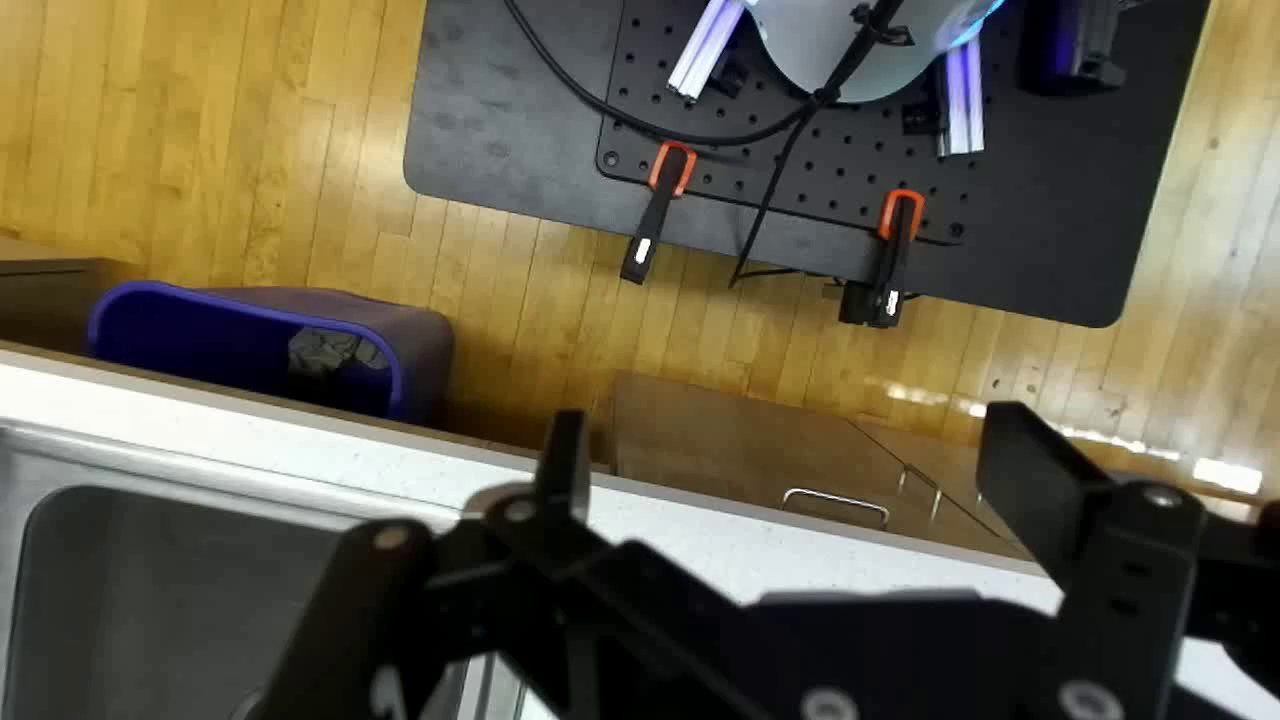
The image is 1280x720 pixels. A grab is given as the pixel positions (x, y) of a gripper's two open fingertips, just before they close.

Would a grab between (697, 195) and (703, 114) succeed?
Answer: Yes

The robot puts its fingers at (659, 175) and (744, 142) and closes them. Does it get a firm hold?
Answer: No

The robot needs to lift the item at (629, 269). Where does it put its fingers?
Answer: [[642, 161], [688, 198]]

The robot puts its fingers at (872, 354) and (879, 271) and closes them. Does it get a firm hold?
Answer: No

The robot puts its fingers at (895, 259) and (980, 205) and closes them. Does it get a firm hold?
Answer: No

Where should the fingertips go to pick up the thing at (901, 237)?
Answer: [[866, 252], [911, 266]]

